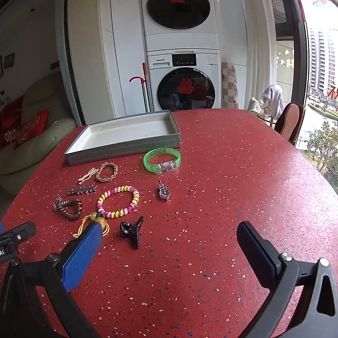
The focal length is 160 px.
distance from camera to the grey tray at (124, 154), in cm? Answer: 35 cm
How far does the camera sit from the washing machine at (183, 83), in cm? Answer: 119 cm
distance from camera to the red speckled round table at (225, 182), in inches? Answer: 10 in
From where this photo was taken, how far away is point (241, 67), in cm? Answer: 119 cm
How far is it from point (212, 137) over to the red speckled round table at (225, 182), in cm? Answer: 17 cm
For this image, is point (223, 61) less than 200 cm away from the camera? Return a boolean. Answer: true
